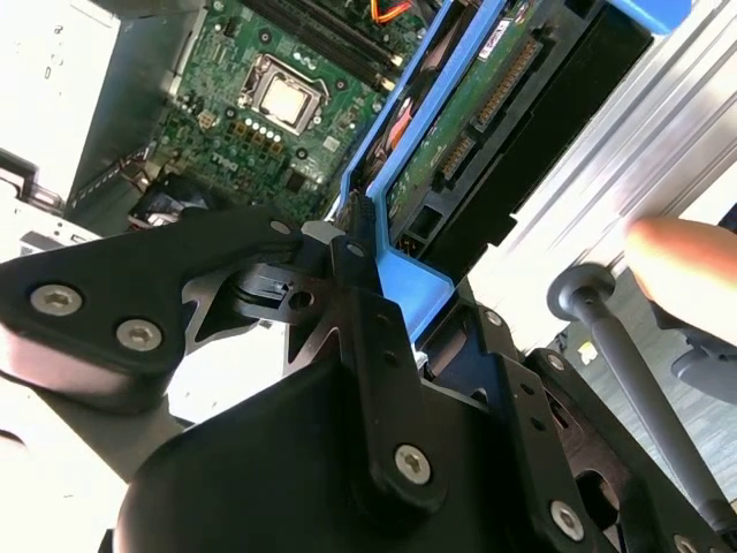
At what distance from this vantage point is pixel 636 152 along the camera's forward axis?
46.4 cm

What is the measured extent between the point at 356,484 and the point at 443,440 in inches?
0.87

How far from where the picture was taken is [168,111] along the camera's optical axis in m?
0.420

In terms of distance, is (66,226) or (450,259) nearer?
(450,259)

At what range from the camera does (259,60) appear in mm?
394

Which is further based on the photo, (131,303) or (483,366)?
(483,366)

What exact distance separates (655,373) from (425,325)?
6.589 feet

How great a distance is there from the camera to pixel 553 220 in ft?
1.650

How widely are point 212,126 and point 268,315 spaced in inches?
14.62

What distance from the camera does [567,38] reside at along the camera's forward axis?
0.107 m

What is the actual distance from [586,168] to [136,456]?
50.5 centimetres

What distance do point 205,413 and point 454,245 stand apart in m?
0.622

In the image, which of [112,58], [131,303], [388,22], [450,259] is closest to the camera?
[131,303]

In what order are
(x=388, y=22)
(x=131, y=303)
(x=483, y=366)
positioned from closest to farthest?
1. (x=131, y=303)
2. (x=483, y=366)
3. (x=388, y=22)

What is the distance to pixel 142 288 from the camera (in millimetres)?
74

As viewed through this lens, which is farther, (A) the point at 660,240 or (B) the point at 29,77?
(A) the point at 660,240

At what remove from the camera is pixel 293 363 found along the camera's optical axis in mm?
106

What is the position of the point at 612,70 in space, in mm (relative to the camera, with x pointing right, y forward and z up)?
(59, 108, 49)

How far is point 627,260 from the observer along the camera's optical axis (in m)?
0.527

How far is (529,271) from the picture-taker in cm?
53.8

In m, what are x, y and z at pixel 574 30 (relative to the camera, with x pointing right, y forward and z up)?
(0.049, 0.107, 0.057)

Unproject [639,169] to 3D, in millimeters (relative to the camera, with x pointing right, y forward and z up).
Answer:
(286, 474, 109)

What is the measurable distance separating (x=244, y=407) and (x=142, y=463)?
0.049ft
